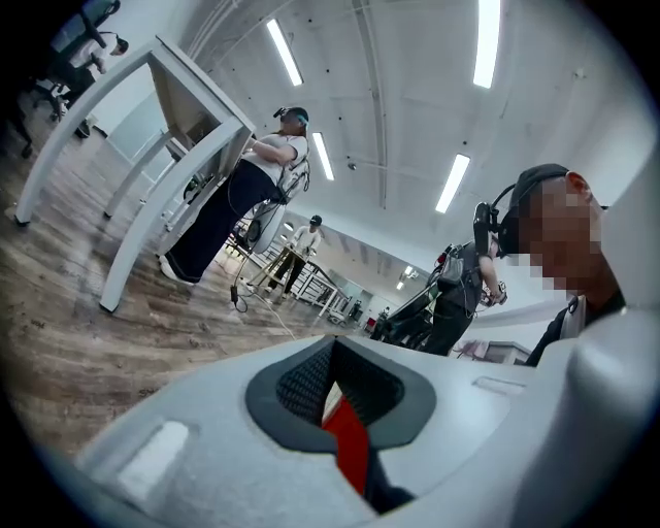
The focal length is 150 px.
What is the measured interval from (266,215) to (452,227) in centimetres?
385.8

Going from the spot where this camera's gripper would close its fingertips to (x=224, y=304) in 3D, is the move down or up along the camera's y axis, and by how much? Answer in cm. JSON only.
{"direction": "down", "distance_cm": 25.3}

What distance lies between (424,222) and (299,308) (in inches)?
140.89

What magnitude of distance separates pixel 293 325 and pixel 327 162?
3.22 metres

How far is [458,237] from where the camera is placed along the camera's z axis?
3.16 m

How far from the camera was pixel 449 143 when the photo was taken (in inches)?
71.68

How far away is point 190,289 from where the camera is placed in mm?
762

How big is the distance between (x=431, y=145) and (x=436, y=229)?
2083 millimetres

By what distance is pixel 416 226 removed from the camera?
3746 millimetres

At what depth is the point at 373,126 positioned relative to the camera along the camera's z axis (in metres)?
2.36

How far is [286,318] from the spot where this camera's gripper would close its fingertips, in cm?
173.8

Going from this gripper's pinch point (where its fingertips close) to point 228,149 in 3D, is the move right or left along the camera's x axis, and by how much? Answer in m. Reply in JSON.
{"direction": "left", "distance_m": 0.415}

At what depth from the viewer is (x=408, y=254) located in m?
3.51

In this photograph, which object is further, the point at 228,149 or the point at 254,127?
the point at 228,149

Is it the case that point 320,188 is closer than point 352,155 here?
No

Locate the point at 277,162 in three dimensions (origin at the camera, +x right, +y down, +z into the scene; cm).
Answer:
(-34.8, -62.9, 87.4)

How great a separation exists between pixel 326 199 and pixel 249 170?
4.30m

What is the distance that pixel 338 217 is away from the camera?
449.0 centimetres

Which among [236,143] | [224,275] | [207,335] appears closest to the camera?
[236,143]

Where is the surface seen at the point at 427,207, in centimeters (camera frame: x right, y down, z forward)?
(218.9, -122.5, 319.7)

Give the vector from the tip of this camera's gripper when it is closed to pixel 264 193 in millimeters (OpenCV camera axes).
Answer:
(-447, -489, 810)

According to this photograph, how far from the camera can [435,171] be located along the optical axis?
2.40 metres

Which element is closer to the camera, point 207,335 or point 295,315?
point 207,335

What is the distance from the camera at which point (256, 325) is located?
1013mm

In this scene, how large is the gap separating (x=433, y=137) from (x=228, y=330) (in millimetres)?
3499

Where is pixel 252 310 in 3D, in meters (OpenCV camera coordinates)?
(-0.678, 0.425, 1.205)

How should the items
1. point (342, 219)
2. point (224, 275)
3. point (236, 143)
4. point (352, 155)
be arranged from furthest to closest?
point (342, 219), point (352, 155), point (224, 275), point (236, 143)
